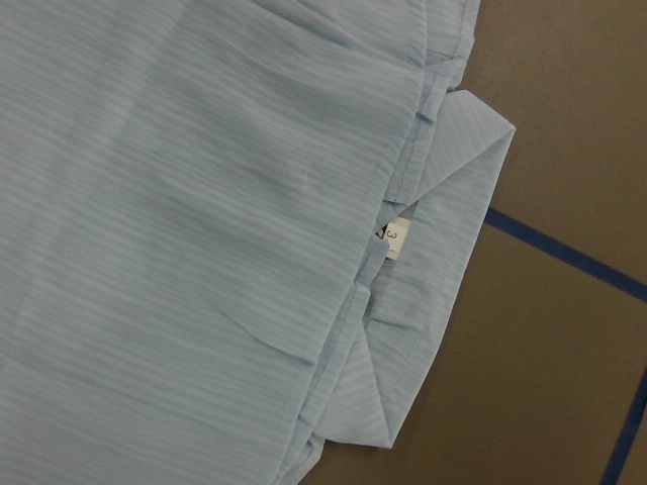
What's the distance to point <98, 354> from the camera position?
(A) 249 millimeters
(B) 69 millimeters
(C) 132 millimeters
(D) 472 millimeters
(A) 249 millimeters
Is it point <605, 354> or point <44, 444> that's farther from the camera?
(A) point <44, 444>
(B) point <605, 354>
(B) point <605, 354>
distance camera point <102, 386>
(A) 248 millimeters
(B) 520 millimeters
(A) 248 millimeters
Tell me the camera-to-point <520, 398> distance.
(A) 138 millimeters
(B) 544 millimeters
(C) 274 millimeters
(C) 274 millimeters
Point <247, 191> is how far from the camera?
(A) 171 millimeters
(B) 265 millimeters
(B) 265 millimeters
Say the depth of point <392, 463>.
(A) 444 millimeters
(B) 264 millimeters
(B) 264 millimeters
